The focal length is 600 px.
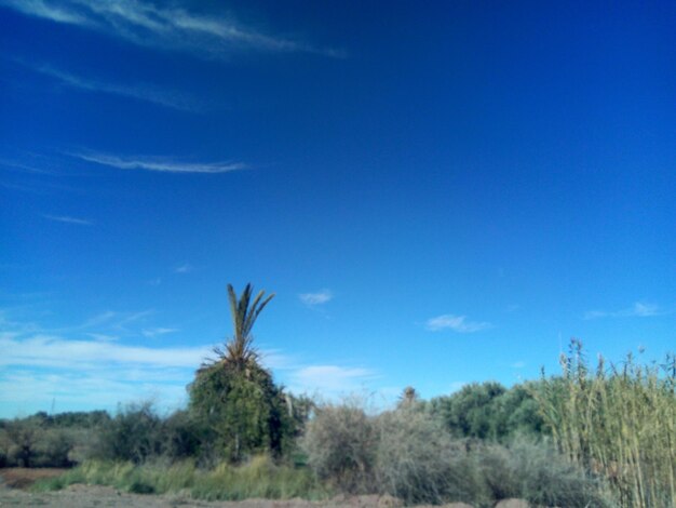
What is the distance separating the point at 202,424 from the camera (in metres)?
23.5

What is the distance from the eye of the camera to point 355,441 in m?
17.3

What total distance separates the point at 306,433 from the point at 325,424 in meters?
0.95

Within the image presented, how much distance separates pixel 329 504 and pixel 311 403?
426 cm

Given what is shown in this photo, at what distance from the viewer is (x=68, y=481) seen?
18203 mm

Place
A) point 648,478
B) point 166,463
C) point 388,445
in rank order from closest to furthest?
point 648,478
point 388,445
point 166,463

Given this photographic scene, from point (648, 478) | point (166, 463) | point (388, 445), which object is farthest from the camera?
point (166, 463)

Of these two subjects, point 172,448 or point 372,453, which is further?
point 172,448

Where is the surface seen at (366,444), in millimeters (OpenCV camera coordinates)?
(827, 5507, 17219)

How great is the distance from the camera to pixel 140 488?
17.2 meters

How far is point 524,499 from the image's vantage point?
1437cm

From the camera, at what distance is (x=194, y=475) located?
18953 mm

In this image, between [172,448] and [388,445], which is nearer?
[388,445]

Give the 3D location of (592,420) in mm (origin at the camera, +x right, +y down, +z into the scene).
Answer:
(6195, 4064, 14516)

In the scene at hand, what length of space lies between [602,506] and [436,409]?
34.1 ft

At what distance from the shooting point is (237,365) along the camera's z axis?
995 inches

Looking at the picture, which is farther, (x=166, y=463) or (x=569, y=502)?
(x=166, y=463)

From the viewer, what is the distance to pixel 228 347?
25406mm

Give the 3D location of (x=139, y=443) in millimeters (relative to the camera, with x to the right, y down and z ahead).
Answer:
(-7482, 7156, 22500)

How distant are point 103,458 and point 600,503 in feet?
56.0

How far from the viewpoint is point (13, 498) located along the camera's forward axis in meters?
14.2

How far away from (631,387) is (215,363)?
55.4 ft

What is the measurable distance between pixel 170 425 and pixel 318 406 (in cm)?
754
